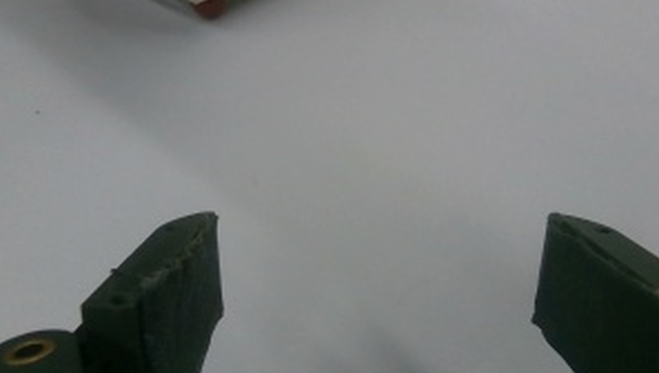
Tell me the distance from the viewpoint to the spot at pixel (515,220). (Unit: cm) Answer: about 17 centimeters
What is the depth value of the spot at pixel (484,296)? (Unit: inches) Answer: about 6 inches
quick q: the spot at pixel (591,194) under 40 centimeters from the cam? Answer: yes
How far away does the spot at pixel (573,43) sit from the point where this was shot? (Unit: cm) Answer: about 24 centimeters
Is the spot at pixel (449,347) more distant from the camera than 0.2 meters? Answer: no
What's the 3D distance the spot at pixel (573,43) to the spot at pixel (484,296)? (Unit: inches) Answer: about 6 inches
